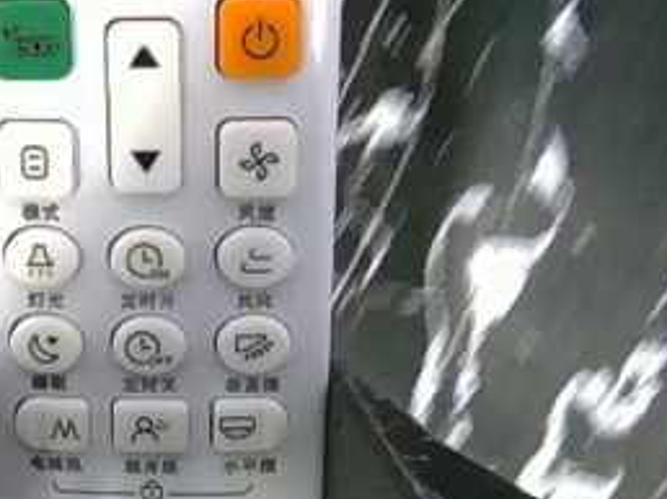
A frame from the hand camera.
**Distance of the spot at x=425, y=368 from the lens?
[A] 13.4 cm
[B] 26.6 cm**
B

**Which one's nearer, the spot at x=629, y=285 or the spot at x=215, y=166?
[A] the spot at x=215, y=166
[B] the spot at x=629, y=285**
A

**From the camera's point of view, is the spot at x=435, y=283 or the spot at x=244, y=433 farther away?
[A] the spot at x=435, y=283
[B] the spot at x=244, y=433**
A

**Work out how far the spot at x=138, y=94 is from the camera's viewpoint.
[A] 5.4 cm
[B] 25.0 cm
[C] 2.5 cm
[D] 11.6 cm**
D

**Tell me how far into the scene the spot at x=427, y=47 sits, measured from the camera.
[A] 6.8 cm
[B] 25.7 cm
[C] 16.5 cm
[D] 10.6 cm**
B

